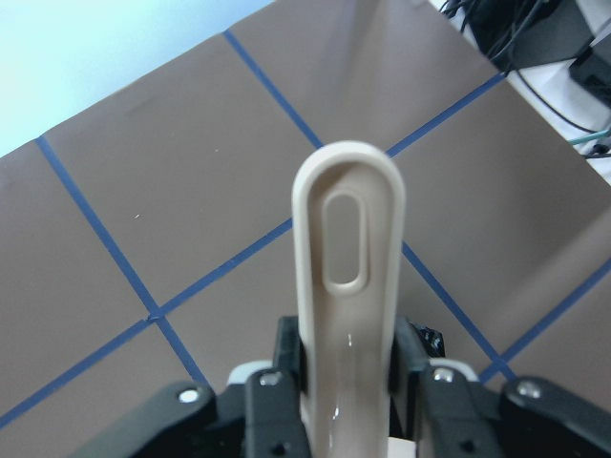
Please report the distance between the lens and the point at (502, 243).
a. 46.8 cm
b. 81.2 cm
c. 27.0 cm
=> a.
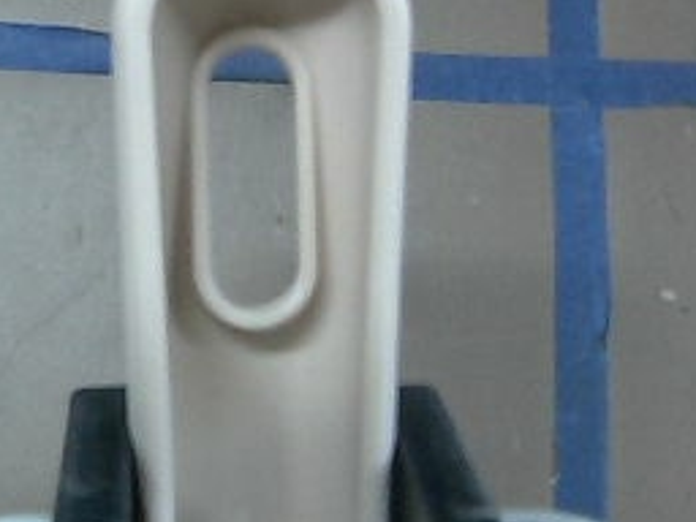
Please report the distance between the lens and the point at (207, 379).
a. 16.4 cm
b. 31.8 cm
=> a.
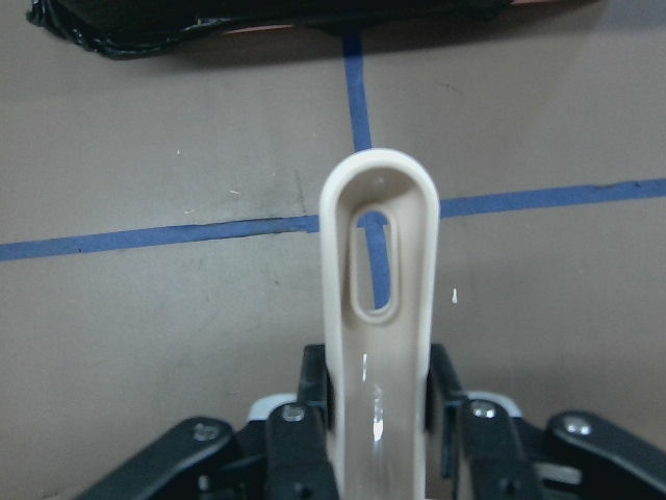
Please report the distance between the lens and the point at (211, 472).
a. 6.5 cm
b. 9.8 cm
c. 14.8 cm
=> b.
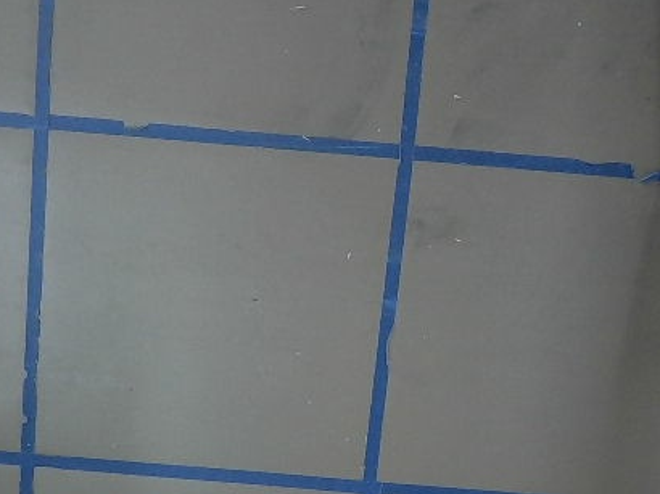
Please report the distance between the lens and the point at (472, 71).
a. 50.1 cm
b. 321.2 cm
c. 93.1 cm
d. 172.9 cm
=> a.
